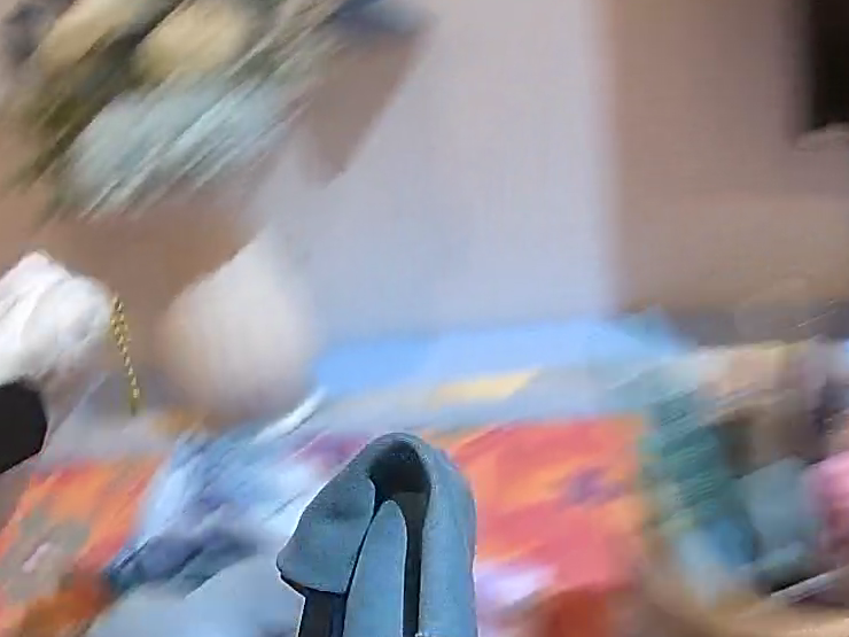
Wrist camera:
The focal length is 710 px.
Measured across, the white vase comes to 9.7 cm.
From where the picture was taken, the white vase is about 39.6 cm away.
